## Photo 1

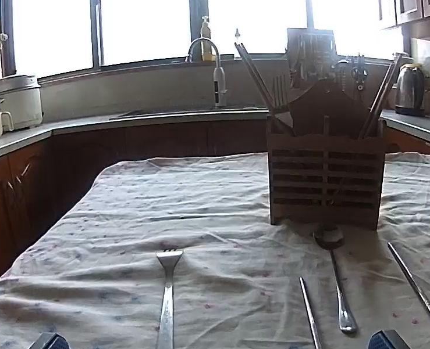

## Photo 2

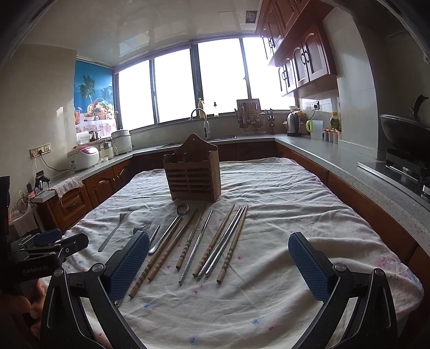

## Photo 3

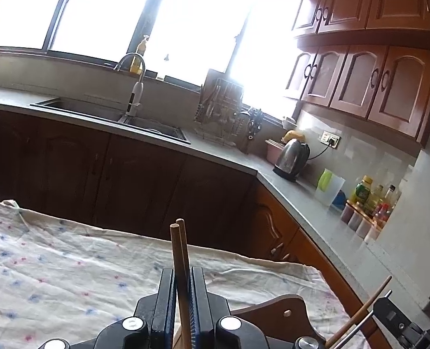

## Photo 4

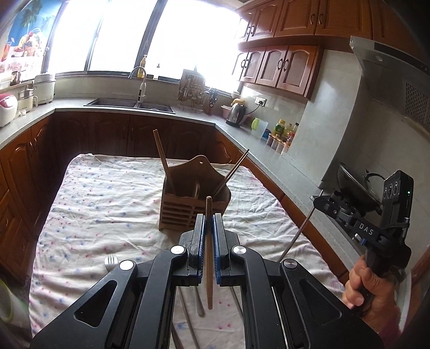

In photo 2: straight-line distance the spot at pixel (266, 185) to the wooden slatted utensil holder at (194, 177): 8.9 inches.
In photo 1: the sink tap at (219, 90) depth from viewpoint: 72.7 inches.
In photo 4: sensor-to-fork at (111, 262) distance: 10.2 inches.
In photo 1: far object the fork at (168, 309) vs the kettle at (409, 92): The kettle.
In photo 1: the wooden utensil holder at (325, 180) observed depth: 16.8 inches.
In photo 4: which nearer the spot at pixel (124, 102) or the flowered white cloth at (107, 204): The flowered white cloth at (107, 204).
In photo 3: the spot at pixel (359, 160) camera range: 51.3 inches.
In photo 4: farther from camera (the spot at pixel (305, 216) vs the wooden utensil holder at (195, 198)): The spot at pixel (305, 216).
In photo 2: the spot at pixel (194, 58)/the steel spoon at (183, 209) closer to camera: The steel spoon at (183, 209).
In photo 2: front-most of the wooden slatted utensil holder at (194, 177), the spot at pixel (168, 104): The wooden slatted utensil holder at (194, 177).
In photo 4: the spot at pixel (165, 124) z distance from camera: 49.4 inches.
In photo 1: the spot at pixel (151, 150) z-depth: 59.7 inches.
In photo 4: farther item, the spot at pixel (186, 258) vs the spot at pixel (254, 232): The spot at pixel (254, 232).
